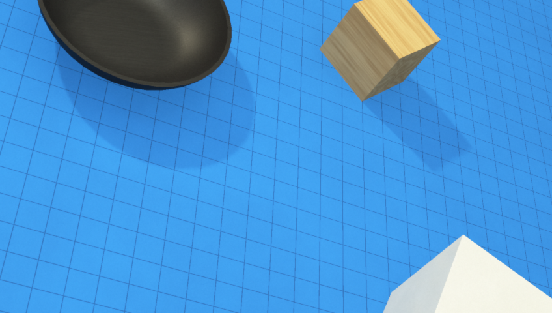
Input: How far is the cube at column 378, row 45 away from point column 96, row 190 in centimetres? Reply in plain English.
Output: The distance is about 23.3 centimetres.
Input: which of the cube at column 378, row 45 and point column 506, row 299 does the camera see from farther away
Reply in plain English.
Output: The cube at column 378, row 45 lies farther out.
Input: How far away from the viewer does point column 189, row 10 sit in centimetres? Reply in plain English.
Output: Roughly 62.0 centimetres from the viewpoint.
Input: how far point column 155, row 83 from point column 189, row 10
Answer in centimetres. Reply in plain English.
Output: About 9.5 centimetres.
